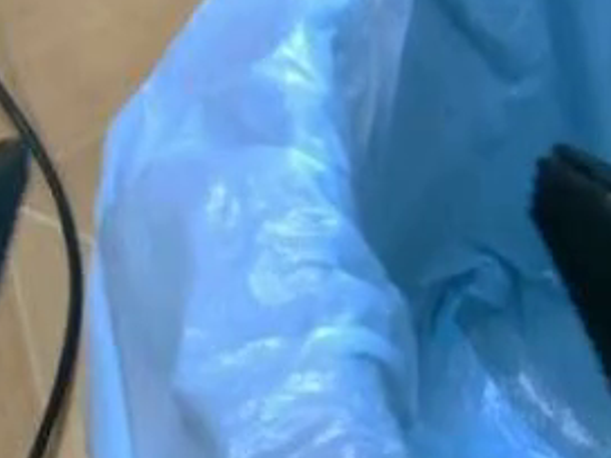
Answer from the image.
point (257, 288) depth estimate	106 millimeters
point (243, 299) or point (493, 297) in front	Point (243, 299)
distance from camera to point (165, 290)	113 millimeters
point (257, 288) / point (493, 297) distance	237 millimeters
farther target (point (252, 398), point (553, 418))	Point (553, 418)
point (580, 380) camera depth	330 millimeters
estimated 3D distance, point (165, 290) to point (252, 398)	22 millimeters
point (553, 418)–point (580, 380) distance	17 millimeters
